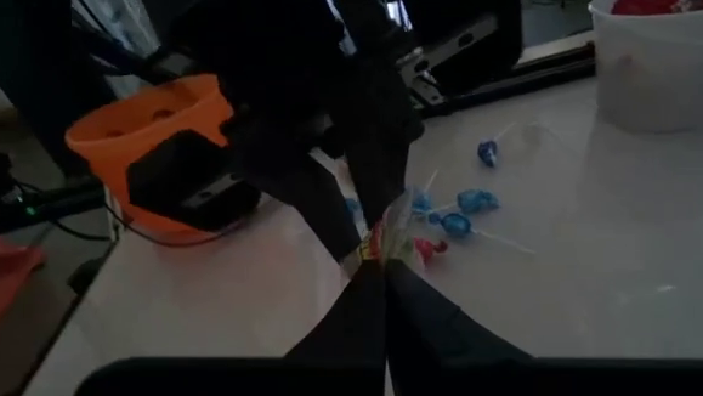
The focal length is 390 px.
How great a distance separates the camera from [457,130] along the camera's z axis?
20.20 inches

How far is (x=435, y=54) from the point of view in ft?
0.57

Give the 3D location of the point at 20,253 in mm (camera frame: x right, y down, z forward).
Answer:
(-1730, 288, 2016)

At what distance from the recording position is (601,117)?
1.466ft

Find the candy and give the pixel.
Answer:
(387, 245)

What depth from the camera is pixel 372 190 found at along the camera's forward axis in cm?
15.5

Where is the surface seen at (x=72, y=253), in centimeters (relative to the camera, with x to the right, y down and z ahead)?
(-153.6, 30.4, 213.3)

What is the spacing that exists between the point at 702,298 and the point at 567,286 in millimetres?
75

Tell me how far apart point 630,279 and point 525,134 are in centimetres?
23.1

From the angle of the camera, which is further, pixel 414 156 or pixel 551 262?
pixel 414 156

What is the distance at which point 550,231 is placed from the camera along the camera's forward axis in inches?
12.95

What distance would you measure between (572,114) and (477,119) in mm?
109

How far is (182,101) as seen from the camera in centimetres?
49.9

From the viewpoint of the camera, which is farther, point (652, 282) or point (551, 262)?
point (551, 262)

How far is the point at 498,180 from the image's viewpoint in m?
0.40

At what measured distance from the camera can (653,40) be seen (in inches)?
14.04

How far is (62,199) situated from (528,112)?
68.3 cm

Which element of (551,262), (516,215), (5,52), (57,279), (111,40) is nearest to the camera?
(551,262)
